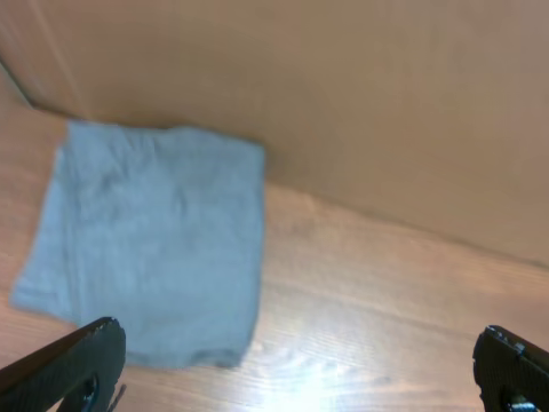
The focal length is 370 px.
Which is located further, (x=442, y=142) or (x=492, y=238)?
(x=492, y=238)

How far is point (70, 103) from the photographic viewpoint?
0.576m

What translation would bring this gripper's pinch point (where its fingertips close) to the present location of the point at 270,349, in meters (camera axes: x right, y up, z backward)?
(-0.011, -0.160, -0.409)

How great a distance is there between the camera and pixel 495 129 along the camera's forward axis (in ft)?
1.341

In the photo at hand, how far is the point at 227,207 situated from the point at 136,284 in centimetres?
14.5

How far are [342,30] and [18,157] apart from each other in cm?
49.5

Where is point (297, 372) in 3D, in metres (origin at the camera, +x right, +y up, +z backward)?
(0.032, -0.223, -0.495)

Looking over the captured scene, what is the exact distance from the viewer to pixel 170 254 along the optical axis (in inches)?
18.59

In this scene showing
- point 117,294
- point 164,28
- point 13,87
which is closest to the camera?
point 164,28

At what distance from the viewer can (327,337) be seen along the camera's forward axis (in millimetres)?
525

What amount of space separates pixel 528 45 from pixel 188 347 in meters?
0.468

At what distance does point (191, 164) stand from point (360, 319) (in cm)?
33.1

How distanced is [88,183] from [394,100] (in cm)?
38.2

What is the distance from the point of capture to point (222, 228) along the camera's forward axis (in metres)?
0.494

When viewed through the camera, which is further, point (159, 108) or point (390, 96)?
point (159, 108)

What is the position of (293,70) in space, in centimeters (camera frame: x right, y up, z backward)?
(2.1, 15.0, -41.1)

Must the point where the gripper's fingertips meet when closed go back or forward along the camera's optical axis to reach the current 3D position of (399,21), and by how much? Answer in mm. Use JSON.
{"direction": "forward", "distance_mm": 237}

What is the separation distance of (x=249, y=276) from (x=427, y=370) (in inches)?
11.80

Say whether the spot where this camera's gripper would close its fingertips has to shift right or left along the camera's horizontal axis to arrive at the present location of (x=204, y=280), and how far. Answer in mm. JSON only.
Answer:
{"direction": "left", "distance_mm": 92}

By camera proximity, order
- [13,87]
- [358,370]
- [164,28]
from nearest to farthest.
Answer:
1. [164,28]
2. [358,370]
3. [13,87]

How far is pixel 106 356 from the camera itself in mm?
91

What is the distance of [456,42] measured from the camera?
33.5 centimetres

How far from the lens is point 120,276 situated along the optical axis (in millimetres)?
452

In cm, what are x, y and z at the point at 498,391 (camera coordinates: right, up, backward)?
(5.1, -4.3, -8.1)

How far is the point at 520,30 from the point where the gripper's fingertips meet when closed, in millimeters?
356

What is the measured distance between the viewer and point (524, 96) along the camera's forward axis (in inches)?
14.34
